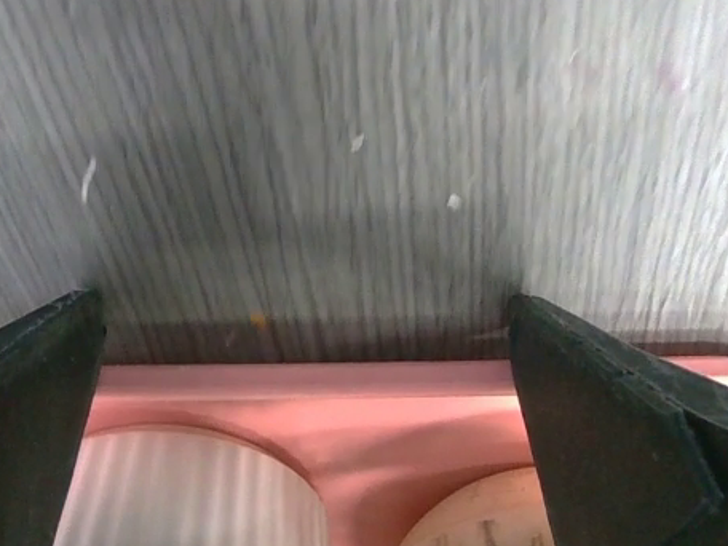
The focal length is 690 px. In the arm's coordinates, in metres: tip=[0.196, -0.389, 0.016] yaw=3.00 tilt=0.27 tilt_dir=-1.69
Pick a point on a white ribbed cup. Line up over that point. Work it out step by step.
White ribbed cup: pixel (193, 526)
Going straight down, the gripper lands at: (302, 302)
Error right in the picture ~ -0.022 m
Error up in the picture ~ -0.029 m
Picture right, in the arm's axes = (cos(yaw), sin(yaw)) = (cos(3.00), sin(3.00)) = (-0.990, 0.141)
Picture up, in the arm's axes = (-sin(yaw), cos(yaw)) = (-0.141, -0.990)
Move = error right * picture right + error up * picture up = -0.022 * (-0.990, 0.141) + (-0.029) * (-0.141, -0.990) = (0.026, 0.026) m
Goal = tip + move = (0.196, -0.389) + (0.026, 0.026) = (0.222, -0.363) m
Length of the move = sqrt(0.026**2 + 0.026**2) = 0.037 m
Lined up already (within 0.02 m)? 0.037 >= 0.02, so no
